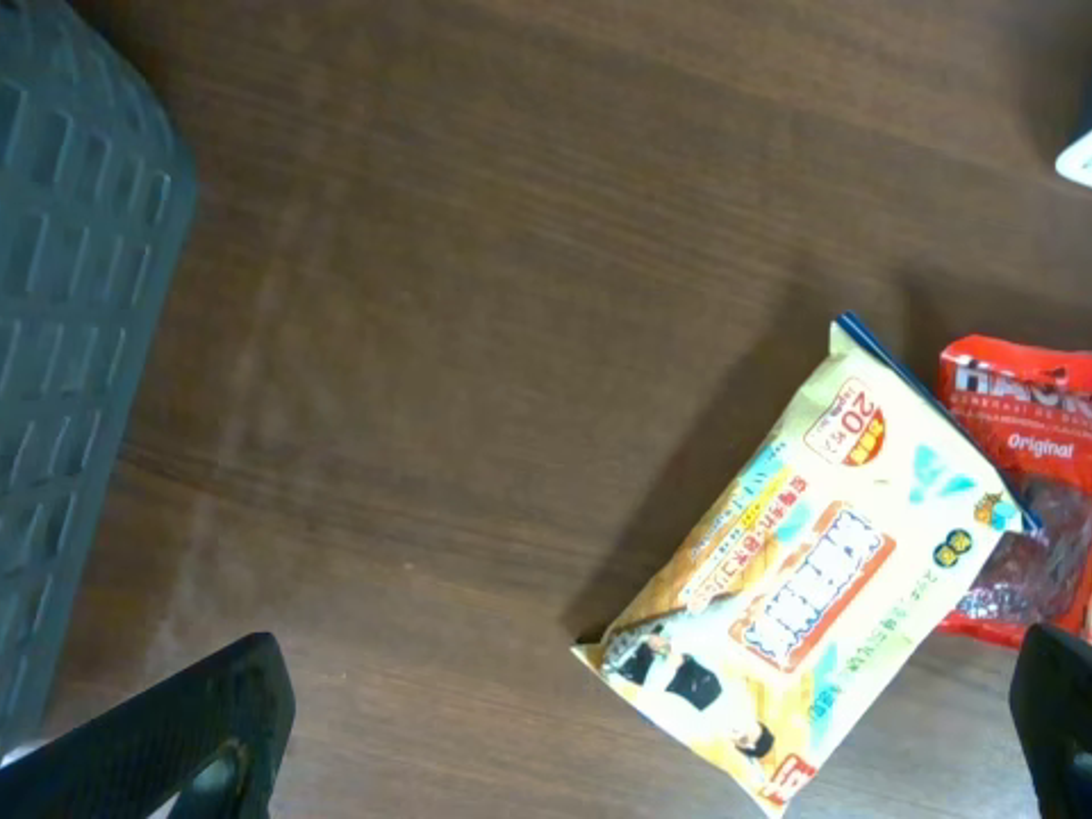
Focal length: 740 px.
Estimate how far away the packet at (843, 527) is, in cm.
34.7
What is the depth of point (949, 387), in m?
0.36
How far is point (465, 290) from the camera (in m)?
0.37
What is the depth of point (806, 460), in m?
0.34
